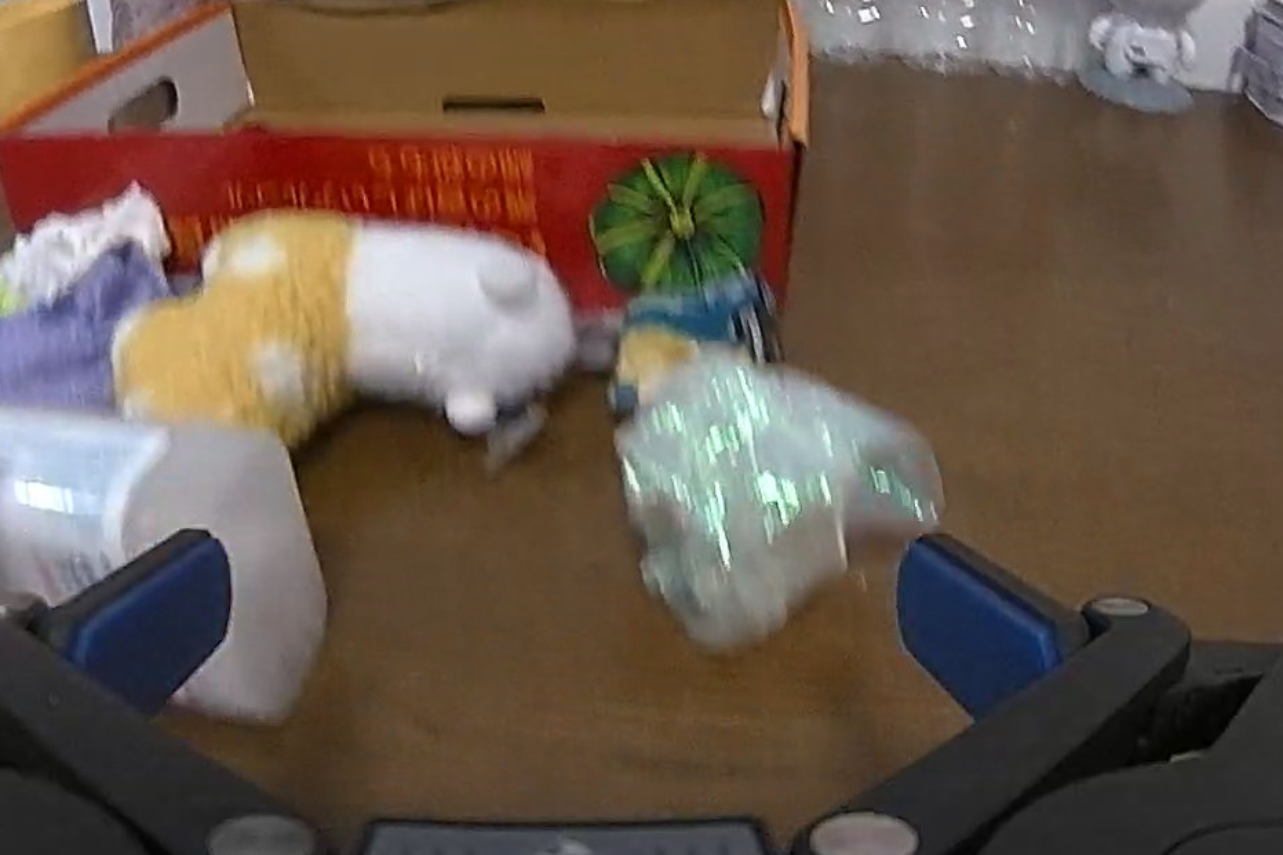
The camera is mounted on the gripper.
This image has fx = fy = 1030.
Which half of a mirrored copy of this photo contains the part of the red cardboard box at pixel column 316, row 84, right or left? right
If the shiny crinkled wrapper and the yellow-and-white plush toy exchange spots in this image, where does the yellow-and-white plush toy sit relative to the shiny crinkled wrapper, right or left? right
For someone opposite the camera, to bring the yellow-and-white plush toy closer to the shiny crinkled wrapper, should I say move it to your right or left? left
